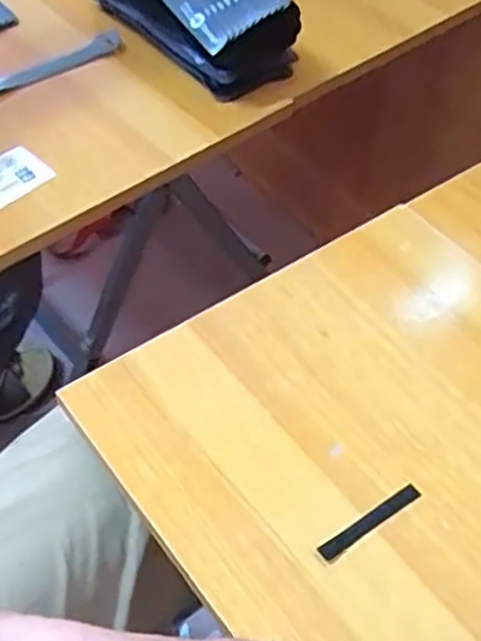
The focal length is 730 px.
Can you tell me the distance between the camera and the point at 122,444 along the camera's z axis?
42.0cm

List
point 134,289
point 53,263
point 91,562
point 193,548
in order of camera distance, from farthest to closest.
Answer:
point 53,263
point 134,289
point 91,562
point 193,548

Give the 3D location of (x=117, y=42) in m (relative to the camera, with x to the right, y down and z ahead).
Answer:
(-0.114, -0.255, 0.694)

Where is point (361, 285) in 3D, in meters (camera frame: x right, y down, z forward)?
(0.083, -0.023, 0.514)

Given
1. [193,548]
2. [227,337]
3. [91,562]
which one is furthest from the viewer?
[227,337]

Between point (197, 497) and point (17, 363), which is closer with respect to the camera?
point (197, 497)

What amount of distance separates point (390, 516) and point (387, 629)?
0.060 metres

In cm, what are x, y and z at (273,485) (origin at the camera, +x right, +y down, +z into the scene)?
(1.9, 9.4, 41.4)

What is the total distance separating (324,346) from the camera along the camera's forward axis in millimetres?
483

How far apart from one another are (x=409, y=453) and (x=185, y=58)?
40.6cm

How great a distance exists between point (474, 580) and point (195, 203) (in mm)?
641

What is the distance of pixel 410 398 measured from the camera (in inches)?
18.16

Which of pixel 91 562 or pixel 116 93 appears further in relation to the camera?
pixel 116 93

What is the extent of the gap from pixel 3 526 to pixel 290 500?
0.168 m

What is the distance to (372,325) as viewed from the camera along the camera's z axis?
0.495 metres

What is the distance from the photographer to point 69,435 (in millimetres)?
449

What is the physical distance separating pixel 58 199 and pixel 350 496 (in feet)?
1.025

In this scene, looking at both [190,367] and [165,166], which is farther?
[165,166]

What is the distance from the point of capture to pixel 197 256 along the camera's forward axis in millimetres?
981

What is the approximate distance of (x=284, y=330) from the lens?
19.11 inches

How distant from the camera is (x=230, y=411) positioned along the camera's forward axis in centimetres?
44.5

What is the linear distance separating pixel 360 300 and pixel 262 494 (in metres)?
0.164

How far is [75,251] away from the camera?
1.175 metres
